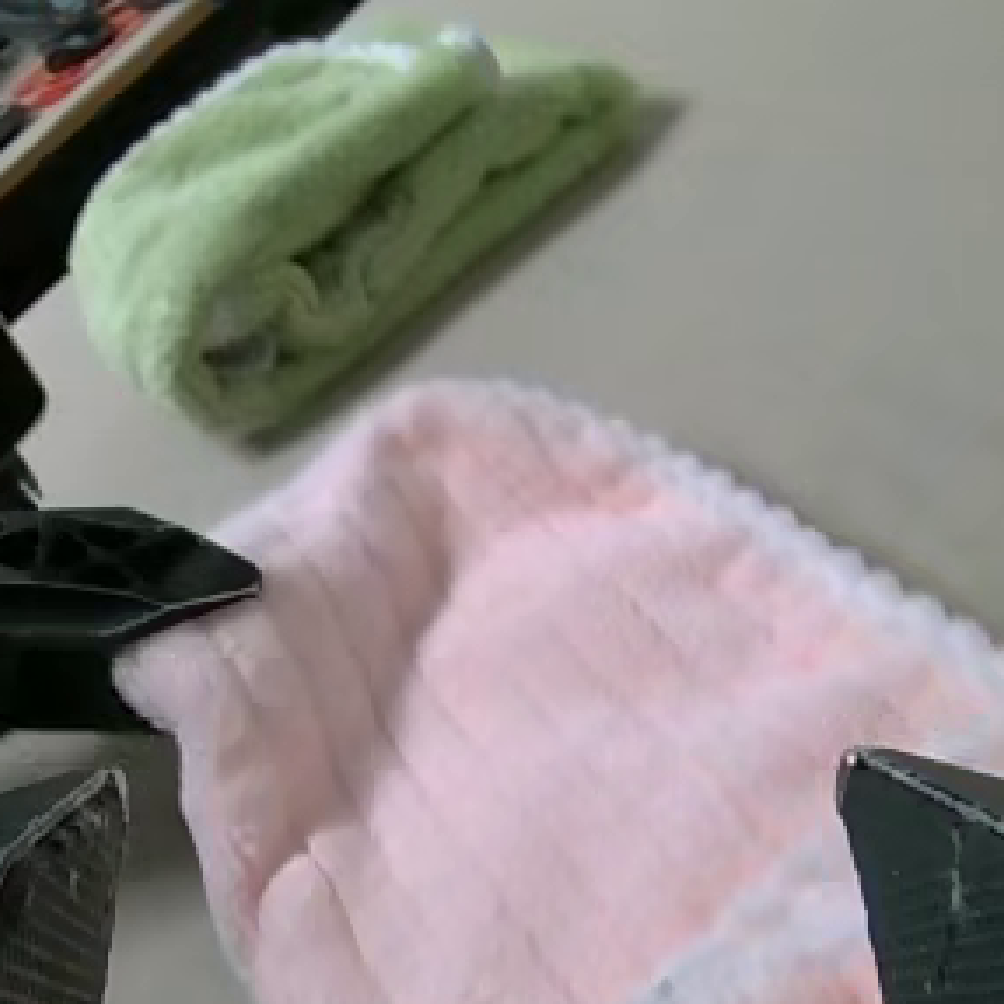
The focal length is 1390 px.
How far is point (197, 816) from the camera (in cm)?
25.3
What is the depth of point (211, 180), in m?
0.44
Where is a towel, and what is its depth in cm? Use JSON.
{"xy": [299, 208], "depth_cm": 38.7}
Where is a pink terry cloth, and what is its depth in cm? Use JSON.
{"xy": [526, 722], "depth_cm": 24.0}
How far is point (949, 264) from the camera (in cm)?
27.9
